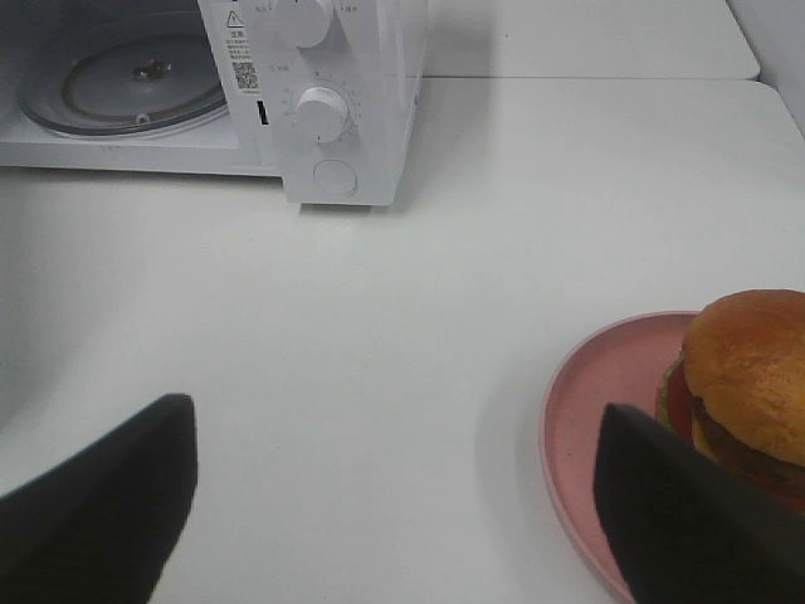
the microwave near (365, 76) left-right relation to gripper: left
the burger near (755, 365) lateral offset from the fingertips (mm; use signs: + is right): 137
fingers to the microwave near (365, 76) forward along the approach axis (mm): 372
